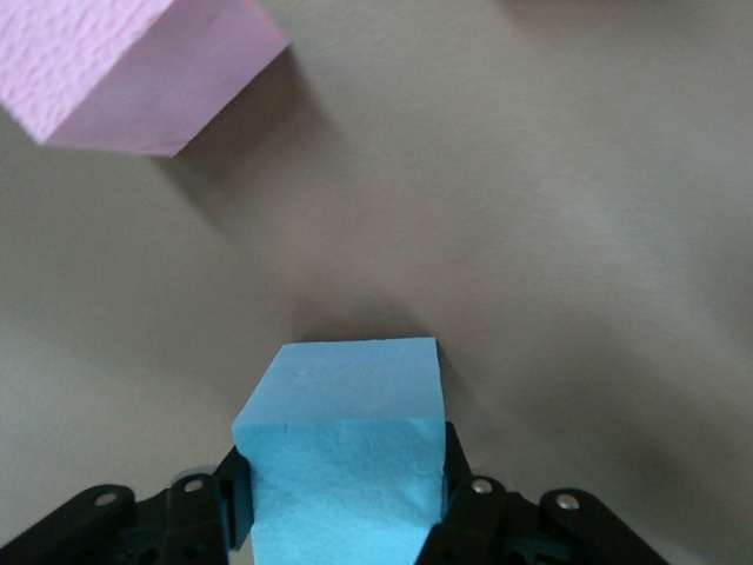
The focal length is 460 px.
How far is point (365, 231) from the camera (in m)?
0.17
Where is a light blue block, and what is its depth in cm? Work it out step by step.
Location: (338, 430)
Edge pixels: (248, 459), (444, 449)
Apparent span = √((444 − 248)² + (459 − 449)²) = 196 px
True span ≈ 5.3 cm
Distance = focal length × true span ÷ apparent span = 460 × 5.3 ÷ 196 = 12.4 cm
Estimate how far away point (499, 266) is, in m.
0.17
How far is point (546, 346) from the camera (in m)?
0.18
